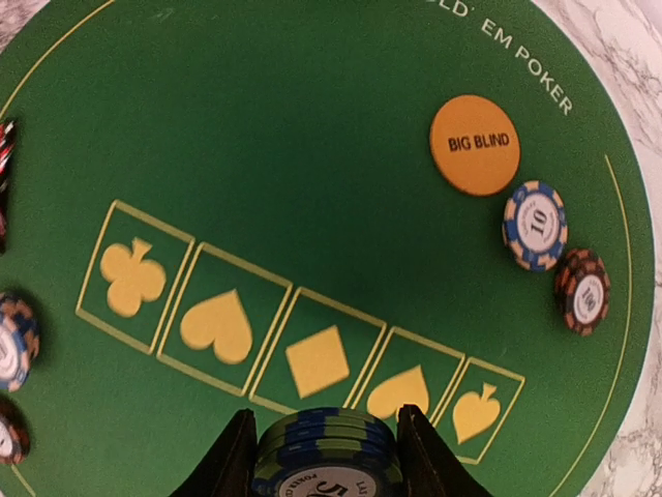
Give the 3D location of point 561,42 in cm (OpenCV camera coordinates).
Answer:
(14.8, -12.6, 16.2)

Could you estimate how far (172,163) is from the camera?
141 millimetres

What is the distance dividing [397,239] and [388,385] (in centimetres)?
6.8

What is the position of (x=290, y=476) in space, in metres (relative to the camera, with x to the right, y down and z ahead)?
(-0.008, 0.056, 0.075)

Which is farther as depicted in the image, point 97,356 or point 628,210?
point 628,210

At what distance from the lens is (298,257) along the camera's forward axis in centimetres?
14.8

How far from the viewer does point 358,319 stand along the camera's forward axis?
152 mm

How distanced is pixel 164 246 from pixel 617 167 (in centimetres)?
26.1

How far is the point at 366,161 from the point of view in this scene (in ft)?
0.493

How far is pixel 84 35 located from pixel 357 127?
0.491ft

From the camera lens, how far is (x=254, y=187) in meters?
0.145

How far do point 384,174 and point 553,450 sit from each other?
207 millimetres

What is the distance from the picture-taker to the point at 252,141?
145 millimetres

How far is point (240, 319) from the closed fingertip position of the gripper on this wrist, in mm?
67

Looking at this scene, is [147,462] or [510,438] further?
[510,438]

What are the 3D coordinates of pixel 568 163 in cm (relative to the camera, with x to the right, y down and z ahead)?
(13.8, -4.6, 16.4)

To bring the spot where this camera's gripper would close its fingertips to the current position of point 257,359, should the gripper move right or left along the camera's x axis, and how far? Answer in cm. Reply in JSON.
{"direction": "left", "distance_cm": 3.0}

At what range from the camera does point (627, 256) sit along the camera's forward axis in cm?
17.3

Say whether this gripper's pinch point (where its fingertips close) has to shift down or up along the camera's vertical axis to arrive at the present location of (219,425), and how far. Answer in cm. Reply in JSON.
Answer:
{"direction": "down", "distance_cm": 3.1}

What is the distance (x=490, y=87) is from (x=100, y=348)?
0.229 meters

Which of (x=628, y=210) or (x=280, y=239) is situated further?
(x=628, y=210)

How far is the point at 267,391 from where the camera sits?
0.489 feet

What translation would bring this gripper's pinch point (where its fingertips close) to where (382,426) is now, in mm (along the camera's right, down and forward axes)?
(15, -4, -7)

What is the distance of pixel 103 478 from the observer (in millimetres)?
140

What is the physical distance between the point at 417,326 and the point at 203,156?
12.0cm
